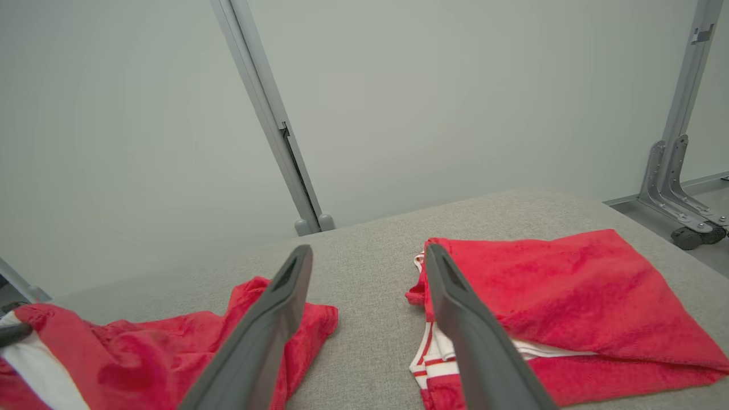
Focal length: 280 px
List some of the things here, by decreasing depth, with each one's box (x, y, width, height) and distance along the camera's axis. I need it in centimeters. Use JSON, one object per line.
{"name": "white partition panel", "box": [0, 0, 298, 296], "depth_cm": 68.9}
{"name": "white partition panel", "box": [249, 0, 447, 227], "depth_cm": 67.4}

